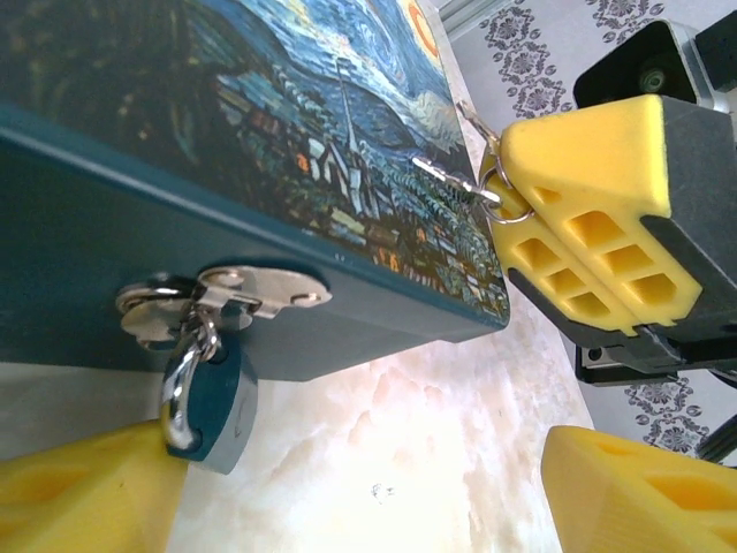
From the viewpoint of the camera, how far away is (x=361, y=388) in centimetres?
18.5

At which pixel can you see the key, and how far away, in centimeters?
[447, 175], 11.4 centimeters

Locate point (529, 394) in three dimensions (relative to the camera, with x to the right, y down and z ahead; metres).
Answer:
(0.136, 0.092, 0.365)

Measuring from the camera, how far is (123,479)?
7.2cm

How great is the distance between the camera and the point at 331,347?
4.68 inches

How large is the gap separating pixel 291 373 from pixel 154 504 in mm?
63

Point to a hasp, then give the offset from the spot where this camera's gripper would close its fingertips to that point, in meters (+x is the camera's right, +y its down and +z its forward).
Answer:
[248,288], offset (-0.018, -0.033, -0.027)

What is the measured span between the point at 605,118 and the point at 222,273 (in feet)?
0.320

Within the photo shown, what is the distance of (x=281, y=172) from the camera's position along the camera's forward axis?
0.063 m

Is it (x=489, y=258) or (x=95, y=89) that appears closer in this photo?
(x=95, y=89)

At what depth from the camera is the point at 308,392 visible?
160 millimetres

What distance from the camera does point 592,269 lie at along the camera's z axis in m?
0.118

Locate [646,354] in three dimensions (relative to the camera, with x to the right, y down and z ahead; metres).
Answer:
(0.085, 0.022, 0.133)

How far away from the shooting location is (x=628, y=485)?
6.7cm

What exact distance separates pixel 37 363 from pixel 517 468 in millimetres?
280

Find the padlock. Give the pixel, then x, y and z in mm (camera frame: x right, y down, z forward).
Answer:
[213, 403], at (-29, 24, 88)

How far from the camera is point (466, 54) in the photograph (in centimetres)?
69.4

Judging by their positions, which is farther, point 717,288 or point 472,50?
point 472,50

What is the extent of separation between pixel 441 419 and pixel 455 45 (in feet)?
2.143

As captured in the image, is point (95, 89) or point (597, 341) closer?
point (95, 89)
